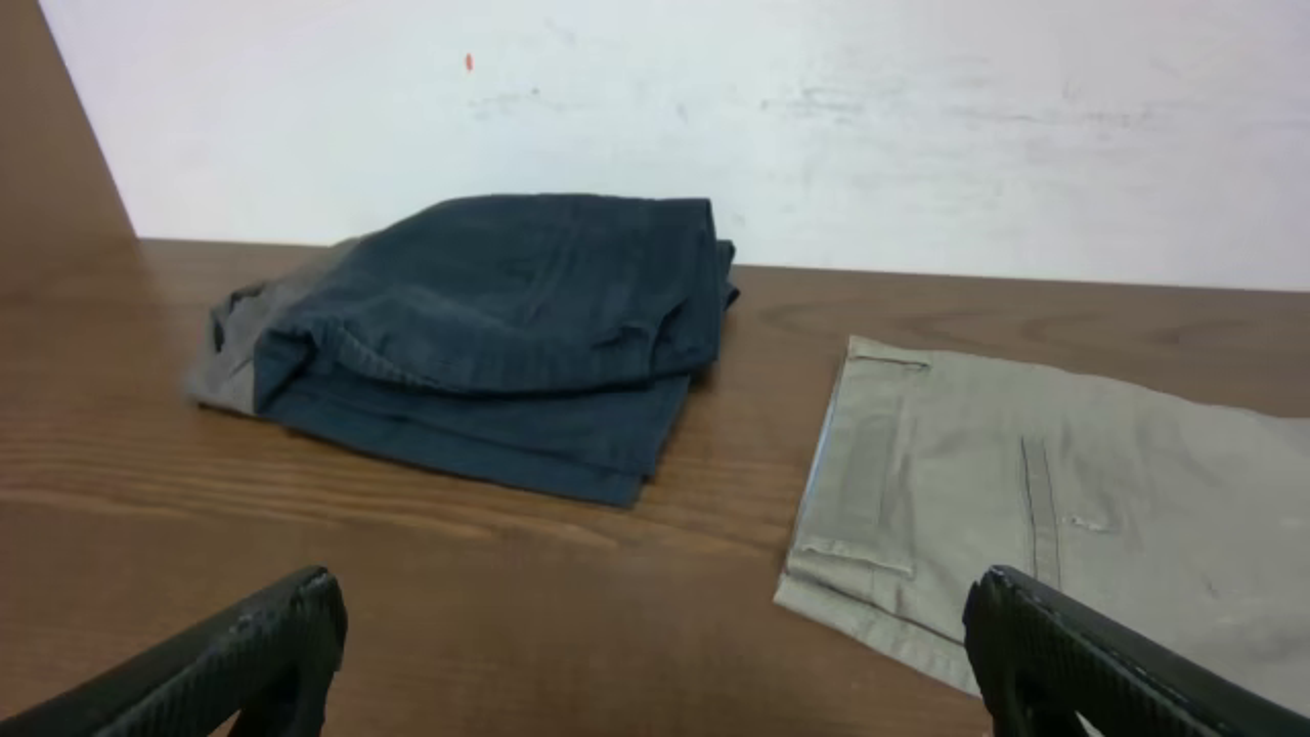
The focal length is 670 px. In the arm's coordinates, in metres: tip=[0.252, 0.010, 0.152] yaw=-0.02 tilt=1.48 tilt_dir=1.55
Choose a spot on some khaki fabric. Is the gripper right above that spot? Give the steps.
Khaki fabric: at (1085, 480)
Going straight down, the gripper lands: below the image
Gap right in the image: about 0.243 m
Gap up in the image: about 0.218 m
Image right, in the arm's axes = (cos(yaw), sin(yaw)) = (cos(-0.02), sin(-0.02)) = (1.000, -0.020)
Image up, in the arm's axes = (-sin(yaw), cos(yaw)) = (0.020, 1.000)
Move = gap right * image right + gap up * image up = 0.243 * (1.000, -0.020) + 0.218 * (0.020, 1.000) = (0.247, 0.213) m
New position = tip + move = (0.252, 0.010) + (0.247, 0.213) = (0.499, 0.223) m
Length of the move = sqrt(0.247^2 + 0.213^2) = 0.326 m
Lined up (within 0.02 m)? 0.326 >= 0.02, so no
